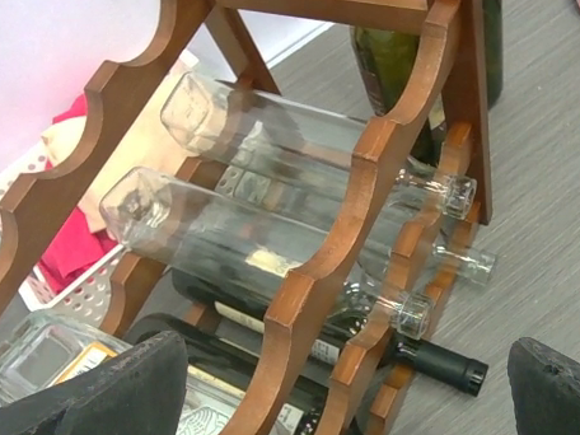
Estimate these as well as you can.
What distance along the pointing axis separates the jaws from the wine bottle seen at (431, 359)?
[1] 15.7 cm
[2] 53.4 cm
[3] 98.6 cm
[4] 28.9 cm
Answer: [1]
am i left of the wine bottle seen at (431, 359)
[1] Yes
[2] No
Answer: [1]
